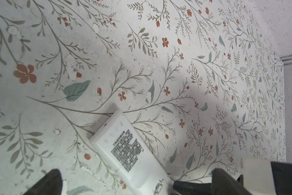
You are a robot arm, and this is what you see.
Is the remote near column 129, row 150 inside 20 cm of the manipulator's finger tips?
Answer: Yep
